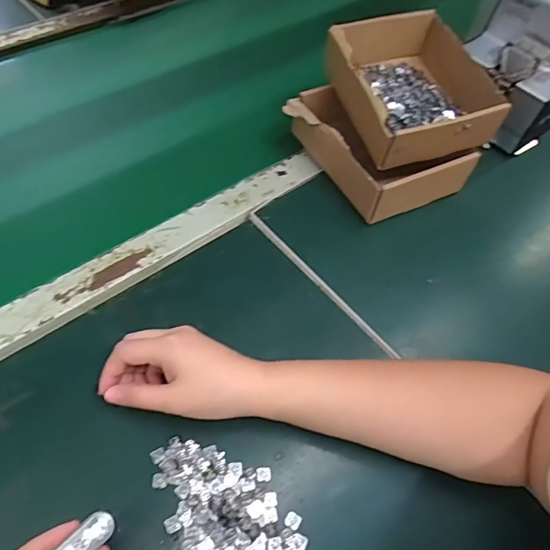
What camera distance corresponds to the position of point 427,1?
713mm

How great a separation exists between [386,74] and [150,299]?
0.371 metres

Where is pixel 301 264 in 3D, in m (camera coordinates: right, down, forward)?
(0.026, -0.010, 0.463)

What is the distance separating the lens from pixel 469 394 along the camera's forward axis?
1.147ft

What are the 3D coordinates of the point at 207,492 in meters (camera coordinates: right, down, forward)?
(-0.050, 0.160, 0.338)

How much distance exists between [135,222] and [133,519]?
1.283ft

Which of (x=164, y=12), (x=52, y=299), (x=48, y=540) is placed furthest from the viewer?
(x=164, y=12)

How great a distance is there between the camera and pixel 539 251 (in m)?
0.754

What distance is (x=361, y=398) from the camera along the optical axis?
1.187 feet

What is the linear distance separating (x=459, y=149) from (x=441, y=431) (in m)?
0.292

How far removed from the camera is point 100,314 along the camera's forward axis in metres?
0.412

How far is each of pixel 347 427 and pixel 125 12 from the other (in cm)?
71.4

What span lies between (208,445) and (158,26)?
647 mm

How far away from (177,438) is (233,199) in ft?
0.845

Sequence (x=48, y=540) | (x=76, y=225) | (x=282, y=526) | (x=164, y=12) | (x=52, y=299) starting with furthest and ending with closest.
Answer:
(x=164, y=12)
(x=76, y=225)
(x=52, y=299)
(x=282, y=526)
(x=48, y=540)

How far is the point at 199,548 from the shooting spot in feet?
1.042

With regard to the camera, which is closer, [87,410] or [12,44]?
[87,410]

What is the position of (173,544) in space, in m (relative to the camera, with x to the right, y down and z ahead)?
(-0.071, 0.188, 0.319)

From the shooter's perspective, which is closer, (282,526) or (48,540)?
(48,540)

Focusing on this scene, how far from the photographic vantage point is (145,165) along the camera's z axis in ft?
2.016

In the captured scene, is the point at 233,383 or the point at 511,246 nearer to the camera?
the point at 233,383

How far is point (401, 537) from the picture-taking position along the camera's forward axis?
33.1 cm

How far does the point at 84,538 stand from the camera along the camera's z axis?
28.8 cm
